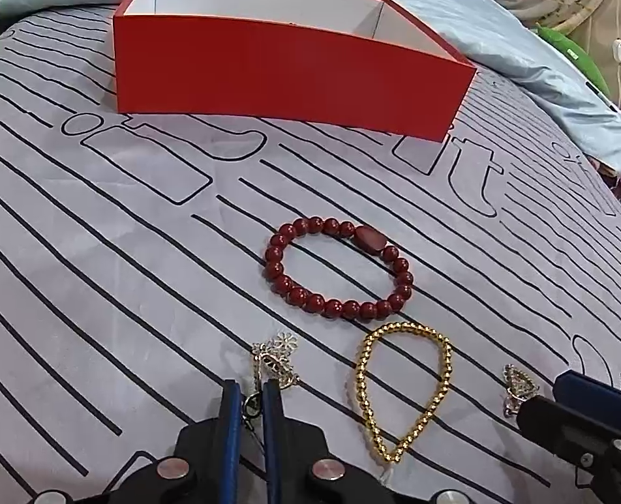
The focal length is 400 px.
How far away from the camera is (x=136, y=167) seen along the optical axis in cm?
18.7

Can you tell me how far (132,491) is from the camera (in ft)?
0.201

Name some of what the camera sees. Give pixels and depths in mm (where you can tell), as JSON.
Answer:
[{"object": "gold bead bracelet", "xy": [404, 395]}, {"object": "silver flower earring", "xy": [274, 360], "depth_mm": 143}, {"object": "open red box", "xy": [289, 65], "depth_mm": 215}, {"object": "dark red bead bracelet", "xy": [338, 275]}]

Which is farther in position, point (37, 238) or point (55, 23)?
point (55, 23)

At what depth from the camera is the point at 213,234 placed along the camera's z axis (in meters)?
0.173

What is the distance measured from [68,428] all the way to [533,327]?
21.9 centimetres

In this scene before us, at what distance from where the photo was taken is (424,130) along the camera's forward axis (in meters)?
0.269

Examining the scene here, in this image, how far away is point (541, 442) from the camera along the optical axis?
12.8 cm

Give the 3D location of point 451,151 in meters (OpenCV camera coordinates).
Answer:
(0.105, -0.074, 0.278)

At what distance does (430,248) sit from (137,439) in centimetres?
16.4

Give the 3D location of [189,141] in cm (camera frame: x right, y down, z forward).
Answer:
(-6.5, -6.3, 20.9)

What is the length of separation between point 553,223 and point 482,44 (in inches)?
13.91

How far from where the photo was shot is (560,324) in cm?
19.8

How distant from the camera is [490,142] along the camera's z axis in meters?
0.314

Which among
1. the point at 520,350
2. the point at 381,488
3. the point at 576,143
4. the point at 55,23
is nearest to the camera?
the point at 381,488

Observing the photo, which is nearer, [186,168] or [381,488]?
[381,488]

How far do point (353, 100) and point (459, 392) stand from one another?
180 millimetres

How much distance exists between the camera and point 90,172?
0.580ft
